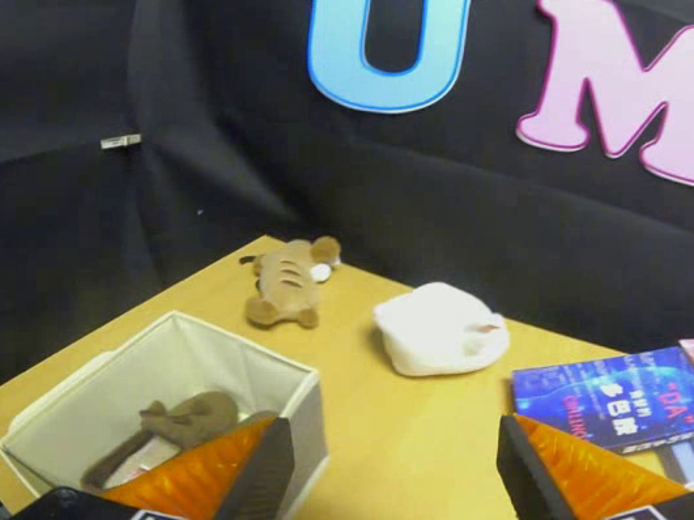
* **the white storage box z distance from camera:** 436 mm
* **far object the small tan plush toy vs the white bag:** the small tan plush toy
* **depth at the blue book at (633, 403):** 464 mm
